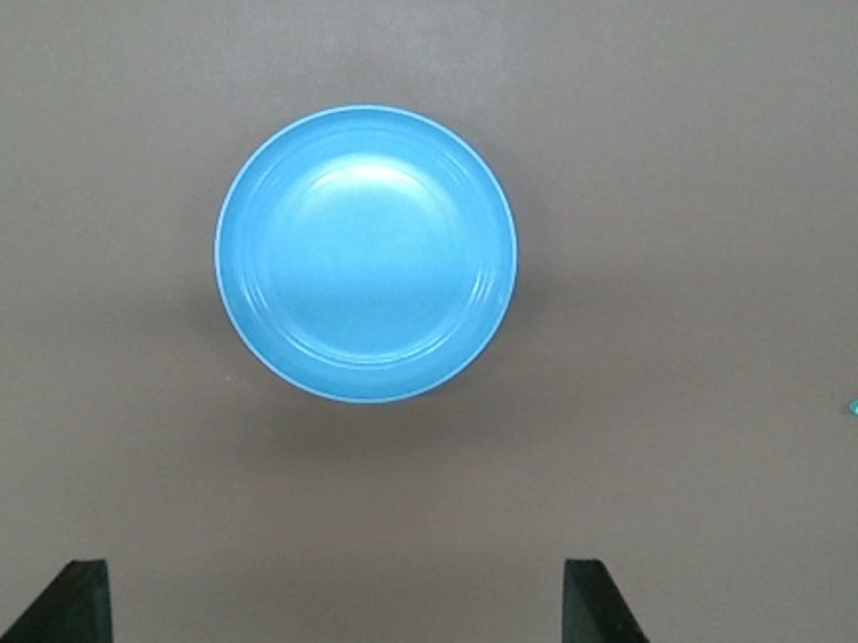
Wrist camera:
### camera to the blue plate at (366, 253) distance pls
From where the picture was taken, the blue plate at (366, 253) is about 52.2 cm away.

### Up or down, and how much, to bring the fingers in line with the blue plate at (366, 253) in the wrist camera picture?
In the wrist view, the vertical jog that puts the tool tip in line with the blue plate at (366, 253) is 5.3 cm up.

